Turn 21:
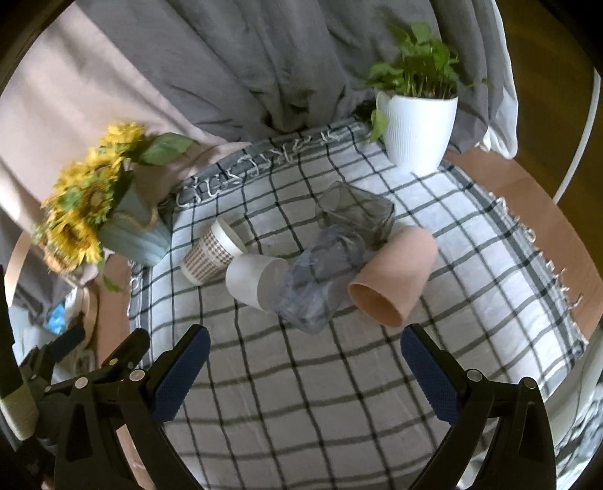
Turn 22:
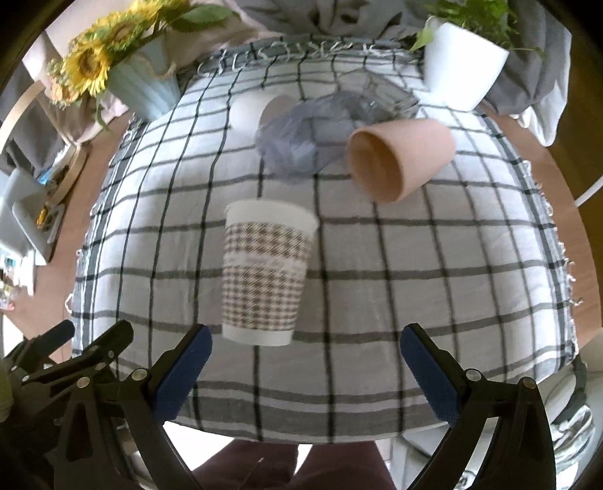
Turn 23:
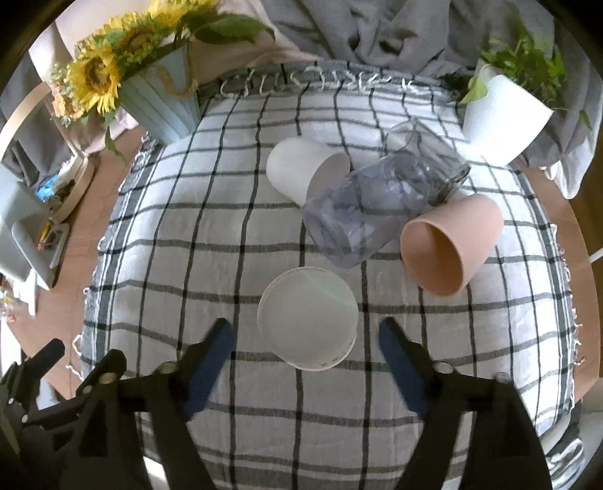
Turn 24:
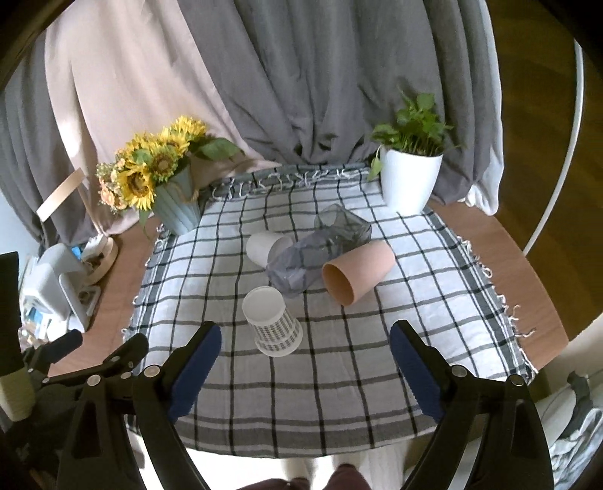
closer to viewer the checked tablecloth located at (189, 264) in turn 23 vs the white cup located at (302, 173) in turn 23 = The white cup.
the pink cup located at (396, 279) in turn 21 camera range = 21 centimetres.
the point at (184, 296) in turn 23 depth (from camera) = 21 centimetres.
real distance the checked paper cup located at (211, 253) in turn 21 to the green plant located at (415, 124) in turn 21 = 35 centimetres.
